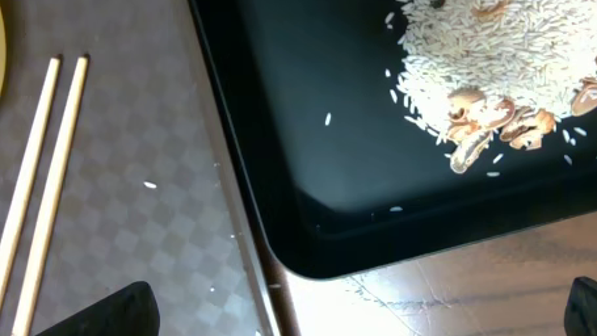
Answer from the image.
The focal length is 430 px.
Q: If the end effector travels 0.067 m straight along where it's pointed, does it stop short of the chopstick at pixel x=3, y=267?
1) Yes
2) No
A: 1) Yes
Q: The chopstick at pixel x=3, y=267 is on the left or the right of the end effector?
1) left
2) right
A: 1) left
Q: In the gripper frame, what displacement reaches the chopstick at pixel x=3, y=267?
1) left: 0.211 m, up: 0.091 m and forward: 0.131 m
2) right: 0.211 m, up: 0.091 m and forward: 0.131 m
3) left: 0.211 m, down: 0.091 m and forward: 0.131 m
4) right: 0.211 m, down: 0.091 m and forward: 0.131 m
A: 3) left: 0.211 m, down: 0.091 m and forward: 0.131 m
